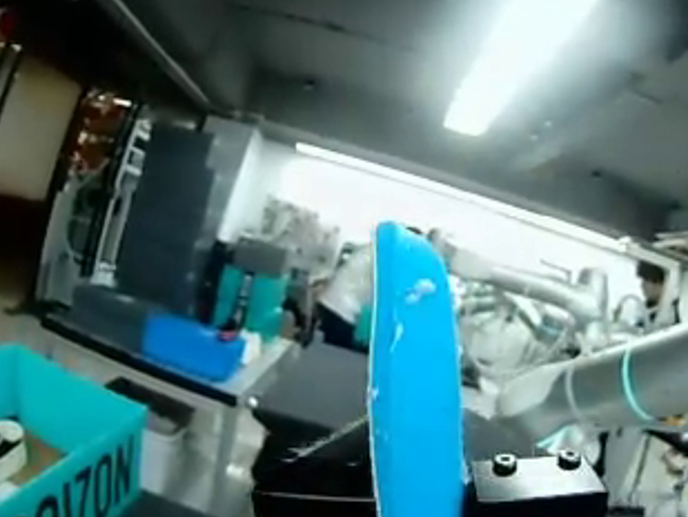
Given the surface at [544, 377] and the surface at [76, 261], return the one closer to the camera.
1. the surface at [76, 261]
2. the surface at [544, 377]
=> 2. the surface at [544, 377]
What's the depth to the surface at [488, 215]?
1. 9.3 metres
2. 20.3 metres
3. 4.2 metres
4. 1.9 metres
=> 3. 4.2 metres
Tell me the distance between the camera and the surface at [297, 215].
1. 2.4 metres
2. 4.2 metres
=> 2. 4.2 metres
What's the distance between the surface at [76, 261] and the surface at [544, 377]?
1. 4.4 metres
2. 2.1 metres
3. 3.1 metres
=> 1. 4.4 metres
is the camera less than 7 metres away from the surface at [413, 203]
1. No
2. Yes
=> 2. Yes
